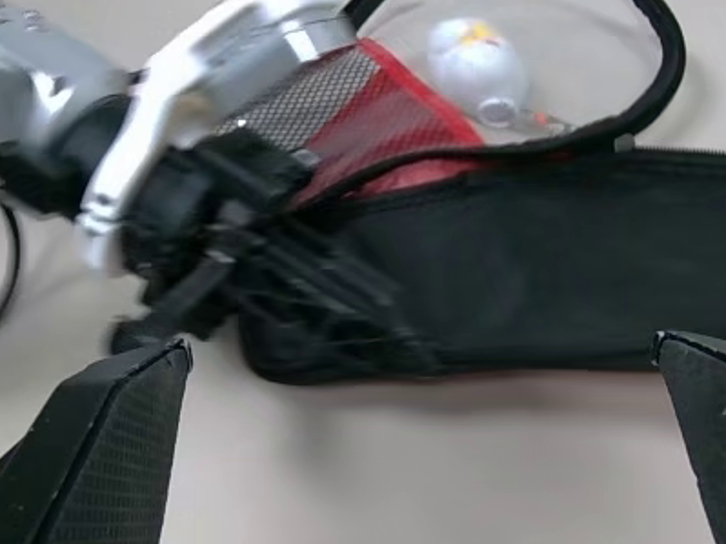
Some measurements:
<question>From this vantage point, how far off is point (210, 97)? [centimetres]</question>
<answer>22.4 cm</answer>
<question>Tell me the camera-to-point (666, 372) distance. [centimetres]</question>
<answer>10.6 cm</answer>
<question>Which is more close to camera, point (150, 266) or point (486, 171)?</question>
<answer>point (150, 266)</answer>
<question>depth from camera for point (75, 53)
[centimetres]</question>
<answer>25.1 cm</answer>
